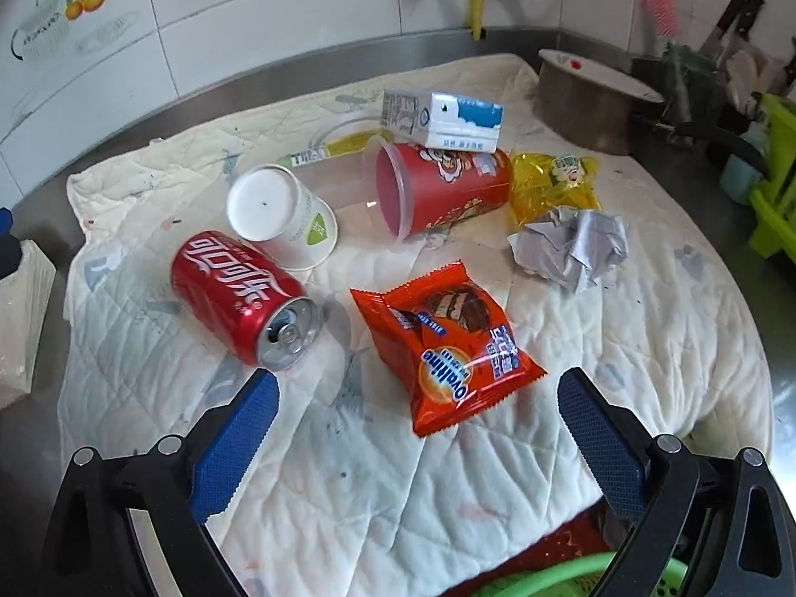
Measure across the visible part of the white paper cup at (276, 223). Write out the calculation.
Actual span ≈ 5.0 cm
Endpoints: (255, 247), (308, 189)
Apparent span = sqrt((308 - 255)^2 + (247 - 189)^2) = 79 px
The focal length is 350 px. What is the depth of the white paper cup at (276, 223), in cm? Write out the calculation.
Distance from the camera = focal length * actual span / apparent span = 350 * 5.0 / 79 = 22.2 cm
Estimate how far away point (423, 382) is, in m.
0.180
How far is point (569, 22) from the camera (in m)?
0.477
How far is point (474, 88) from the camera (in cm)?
48.9
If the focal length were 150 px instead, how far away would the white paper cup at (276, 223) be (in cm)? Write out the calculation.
Distance from the camera = focal length * actual span / apparent span = 150 * 5.0 / 79 = 9.5 cm
